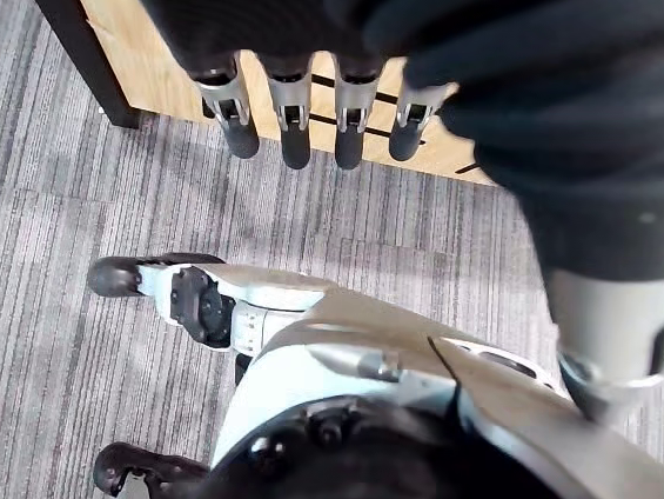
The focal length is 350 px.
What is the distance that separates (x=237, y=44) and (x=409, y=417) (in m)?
0.086

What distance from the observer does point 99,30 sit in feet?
1.211

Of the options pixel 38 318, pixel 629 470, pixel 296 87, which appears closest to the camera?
pixel 629 470

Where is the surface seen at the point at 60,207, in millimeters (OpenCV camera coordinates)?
(-431, -66, 567)

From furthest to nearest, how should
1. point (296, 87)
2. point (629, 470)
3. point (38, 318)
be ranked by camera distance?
1. point (38, 318)
2. point (296, 87)
3. point (629, 470)

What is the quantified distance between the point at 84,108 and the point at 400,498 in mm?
715

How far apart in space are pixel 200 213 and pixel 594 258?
607 mm

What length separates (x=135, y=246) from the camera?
1.926 feet

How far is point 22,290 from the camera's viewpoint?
556mm

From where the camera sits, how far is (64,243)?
568mm

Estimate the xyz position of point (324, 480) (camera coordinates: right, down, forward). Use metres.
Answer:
(-0.001, 0.043, 0.066)

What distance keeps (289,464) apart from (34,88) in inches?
29.08

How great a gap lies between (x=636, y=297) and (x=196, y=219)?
611 millimetres

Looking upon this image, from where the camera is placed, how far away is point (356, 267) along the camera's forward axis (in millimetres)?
650

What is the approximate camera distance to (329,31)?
7.1cm

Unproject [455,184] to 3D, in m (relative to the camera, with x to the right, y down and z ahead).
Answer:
(0.249, -0.131, 0.715)

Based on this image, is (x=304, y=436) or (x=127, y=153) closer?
(x=304, y=436)

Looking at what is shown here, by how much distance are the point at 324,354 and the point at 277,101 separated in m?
0.103

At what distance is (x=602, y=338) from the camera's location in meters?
0.067

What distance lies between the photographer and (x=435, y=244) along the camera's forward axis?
693 mm

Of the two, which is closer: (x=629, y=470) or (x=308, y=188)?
(x=629, y=470)

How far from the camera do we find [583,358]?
0.072m
